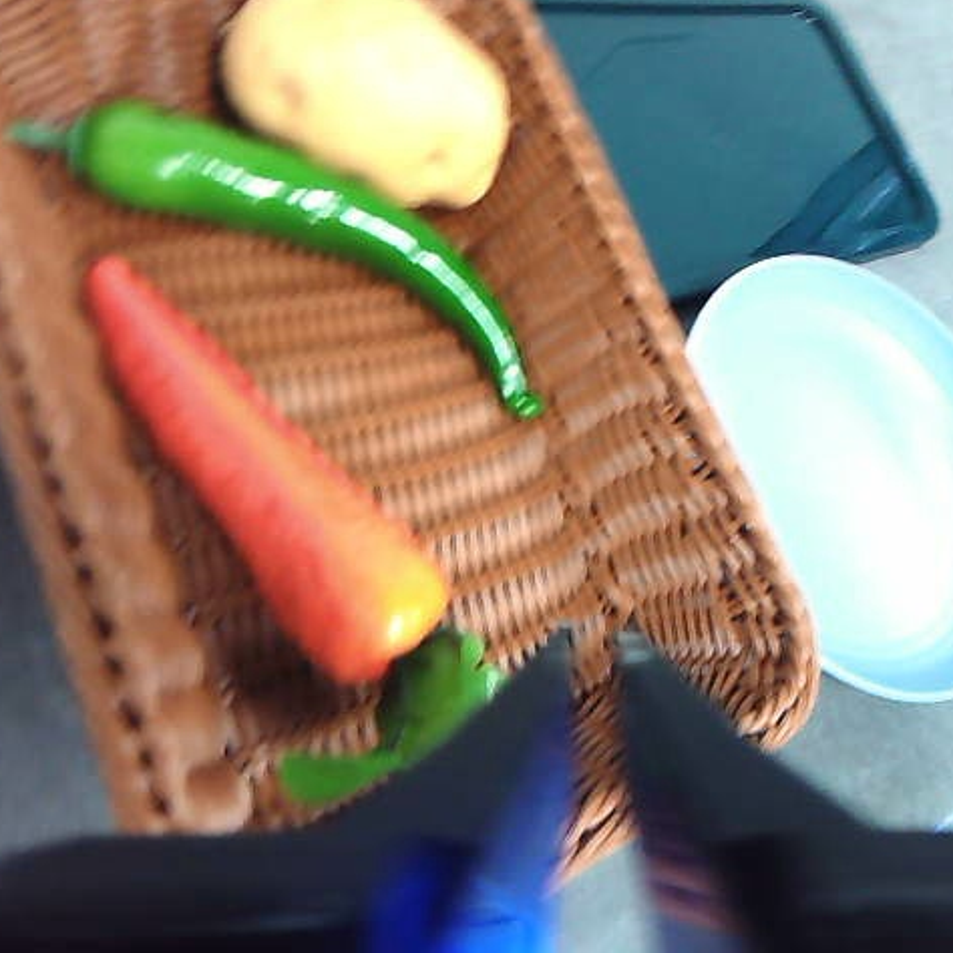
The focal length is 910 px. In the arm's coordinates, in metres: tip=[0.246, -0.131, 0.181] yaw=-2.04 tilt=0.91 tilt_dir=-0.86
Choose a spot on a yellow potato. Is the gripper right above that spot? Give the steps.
Yellow potato: pixel (364, 89)
Where the gripper would land: (336, 819)
Error right in the image ~ -0.031 m (measured parallel to the ground, though from here the point appears right of the landing spot)
Error up in the image ~ 0.203 m
Image right, in the arm's axes = (cos(yaw), sin(yaw)) = (cos(-2.04), sin(-2.04)) = (-0.452, -0.892)
Image up, in the arm's axes = (-sin(yaw), cos(yaw)) = (0.892, -0.452)
Move = error right * image right + error up * image up = -0.031 * (-0.452, -0.892) + 0.203 * (0.892, -0.452) = (0.195, -0.064) m
New position = tip + move = (0.246, -0.131) + (0.195, -0.064) = (0.441, -0.195) m
Length of the move = sqrt(0.195**2 + (-0.064)**2) = 0.205 m
Lined up (within 0.02 m)? 0.205 >= 0.02, so no
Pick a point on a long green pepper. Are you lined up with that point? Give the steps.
Long green pepper: pixel (320, 208)
Where the gripper would land: (336, 819)
Error right in the image ~ -0.035 m
Error up in the image ~ 0.176 m
Image right, in the arm's axes = (cos(yaw), sin(yaw)) = (cos(-2.04), sin(-2.04)) = (-0.452, -0.892)
Image up, in the arm's axes = (-sin(yaw), cos(yaw)) = (0.892, -0.452)
Move = error right * image right + error up * image up = -0.035 * (-0.452, -0.892) + 0.176 * (0.892, -0.452) = (0.173, -0.048) m
New position = tip + move = (0.246, -0.131) + (0.173, -0.048) = (0.419, -0.179) m
Length of the move = sqrt(0.173**2 + (-0.048)**2) = 0.180 m
Lined up (within 0.02 m)? 0.180 >= 0.02, so no
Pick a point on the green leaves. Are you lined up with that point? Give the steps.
Green leaves: pixel (411, 702)
Where the gripper would land: (336, 819)
Error right in the image ~ 0.007 m
Error up in the image ~ 0.024 m
Image right, in the arm's axes = (cos(yaw), sin(yaw)) = (cos(-2.04), sin(-2.04)) = (-0.452, -0.892)
Image up, in the arm's axes = (-sin(yaw), cos(yaw)) = (0.892, -0.452)
Move = error right * image right + error up * image up = 0.007 * (-0.452, -0.892) + 0.024 * (0.892, -0.452) = (0.018, -0.017) m
New position = tip + move = (0.246, -0.131) + (0.018, -0.017) = (0.264, -0.148) m
Length of the move = sqrt(0.018**2 + (-0.017)**2) = 0.025 m
Lined up (within 0.02 m)? 0.025 >= 0.02, so no
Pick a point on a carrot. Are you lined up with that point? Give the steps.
Carrot: pixel (262, 471)
Where the gripper would land: (336, 819)
Error right in the image ~ -0.038 m
Error up in the image ~ 0.080 m
Image right, in the arm's axes = (cos(yaw), sin(yaw)) = (cos(-2.04), sin(-2.04)) = (-0.452, -0.892)
Image up, in the arm's axes = (-sin(yaw), cos(yaw)) = (0.892, -0.452)
Move = error right * image right + error up * image up = -0.038 * (-0.452, -0.892) + 0.080 * (0.892, -0.452) = (0.089, -0.002) m
New position = tip + move = (0.246, -0.131) + (0.089, -0.002) = (0.335, -0.133) m
Length of the move = sqrt(0.089**2 + (-0.002)**2) = 0.089 m
Lined up (within 0.02 m)? 0.089 >= 0.02, so no
